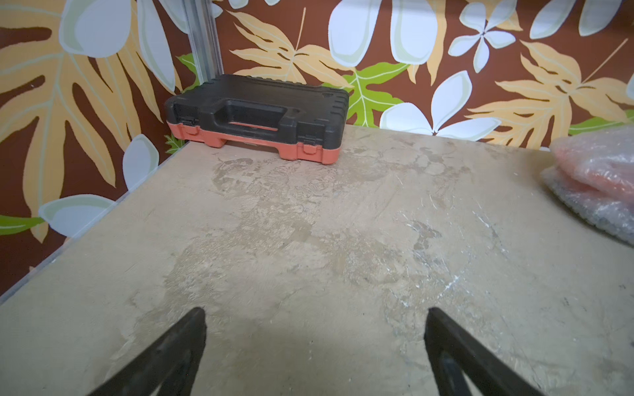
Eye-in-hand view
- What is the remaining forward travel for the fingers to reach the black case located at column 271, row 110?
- 29.0 cm
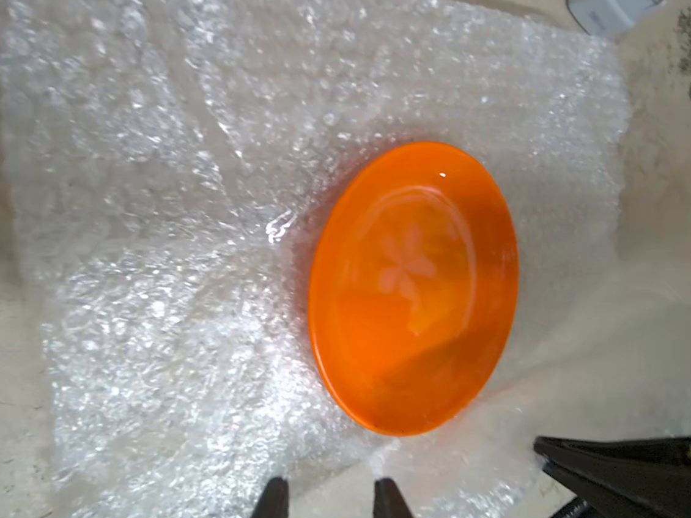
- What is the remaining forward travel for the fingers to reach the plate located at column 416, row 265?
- 15.6 cm
